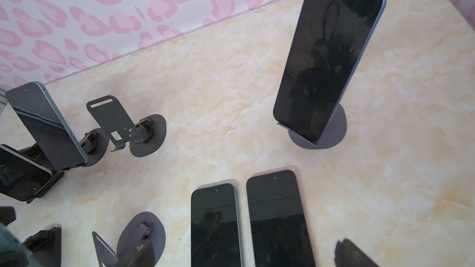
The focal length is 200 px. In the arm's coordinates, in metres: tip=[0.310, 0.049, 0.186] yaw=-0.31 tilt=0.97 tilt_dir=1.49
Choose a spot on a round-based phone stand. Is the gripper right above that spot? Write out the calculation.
Round-based phone stand: at (335, 129)
Spot straight below the gripper: (284, 247)
Error right in the picture ~ 0.085 m
Error up in the picture ~ 0.141 m
Picture right, in the arm's axes = (cos(yaw), sin(yaw)) = (cos(-0.31), sin(-0.31)) = (0.952, -0.305)
Picture up, in the arm's axes = (-sin(yaw), cos(yaw)) = (0.305, 0.952)
Move = error right * picture right + error up * picture up = 0.085 * (0.952, -0.305) + 0.141 * (0.305, 0.952) = (0.124, 0.108) m
New position = tip + move = (0.310, 0.049) + (0.124, 0.108) = (0.434, 0.157) m
Length of the move = sqrt(0.124**2 + 0.108**2) = 0.164 m
Lined up (within 0.02 m)? 0.164 >= 0.02, so no
